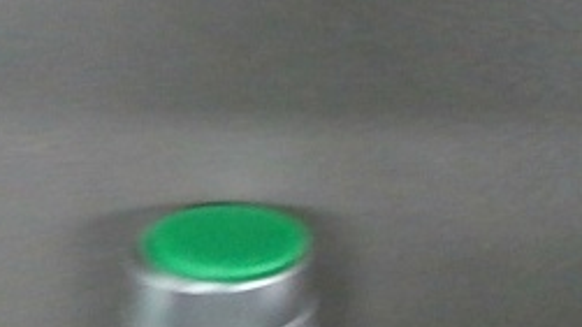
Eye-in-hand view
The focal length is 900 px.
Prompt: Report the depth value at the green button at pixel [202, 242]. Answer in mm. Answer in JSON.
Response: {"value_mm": 140}

